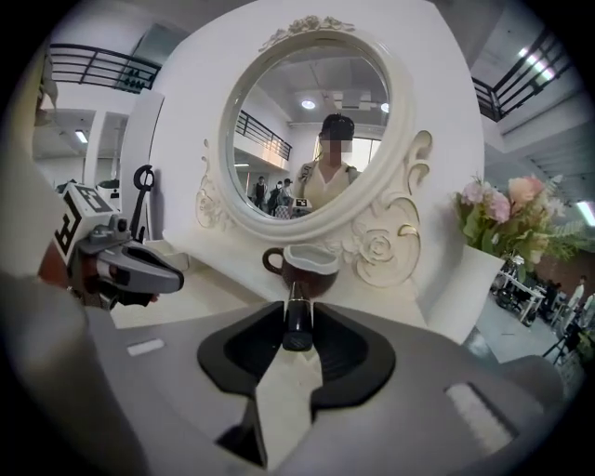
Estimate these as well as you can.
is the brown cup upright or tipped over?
upright
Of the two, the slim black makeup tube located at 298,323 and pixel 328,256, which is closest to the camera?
The slim black makeup tube located at 298,323.
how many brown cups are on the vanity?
there's one brown cup.
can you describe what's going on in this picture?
a gripper is reaching toward a white vanity with an ornate mirror, with a small dark cylinder between its jaws and a brown cup just beyond. another gripper with a black and white marker is on the left, and pink and peach flowers are on the right. the mirror reflects a person in a dark cap, and there's a big indoor space with railings and ceiling lights around it.
